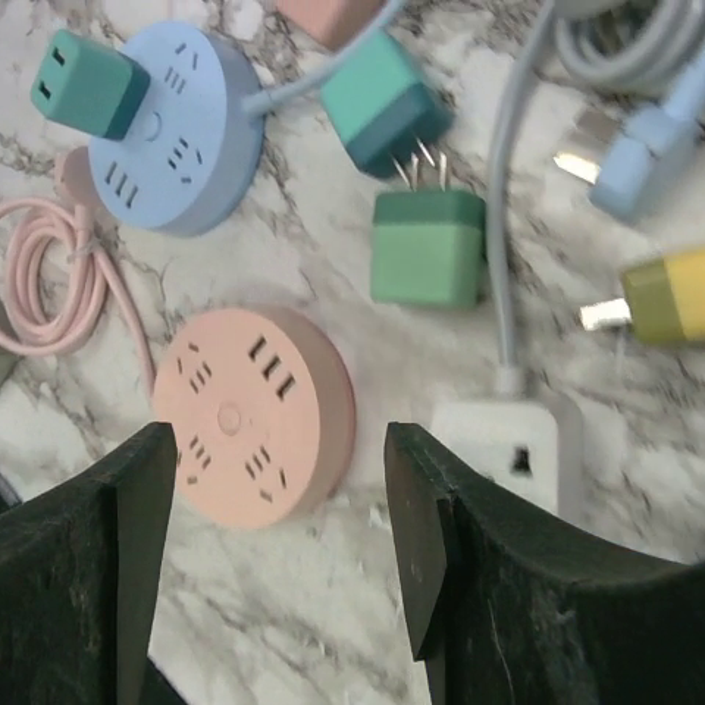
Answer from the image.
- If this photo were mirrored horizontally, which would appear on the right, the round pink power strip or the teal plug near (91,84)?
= the teal plug
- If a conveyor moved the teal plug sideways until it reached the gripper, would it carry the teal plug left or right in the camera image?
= right
